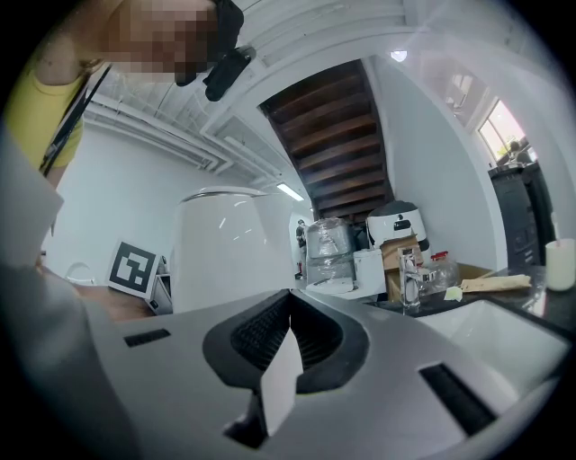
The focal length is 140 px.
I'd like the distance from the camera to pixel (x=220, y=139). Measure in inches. About 63.3 in
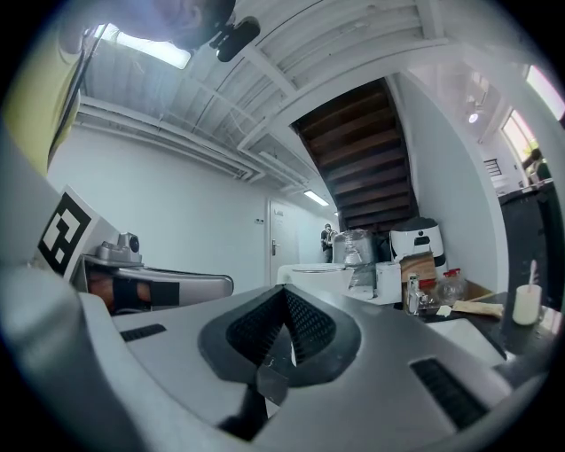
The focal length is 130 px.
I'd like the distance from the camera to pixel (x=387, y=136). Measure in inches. About 48.4 in
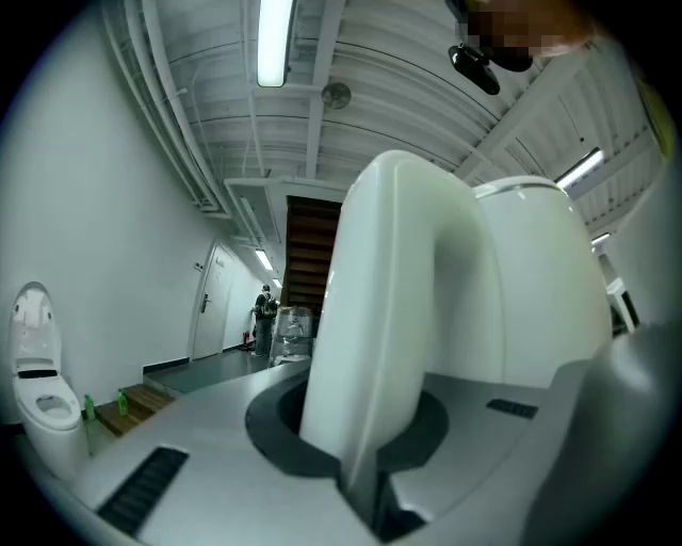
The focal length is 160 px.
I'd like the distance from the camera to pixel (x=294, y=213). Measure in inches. About 90.9 in
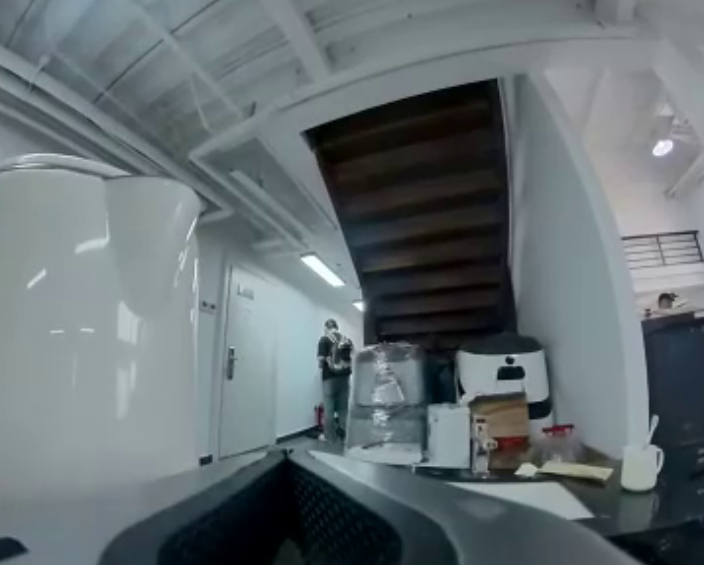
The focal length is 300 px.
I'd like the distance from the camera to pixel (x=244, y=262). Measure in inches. About 131.6 in
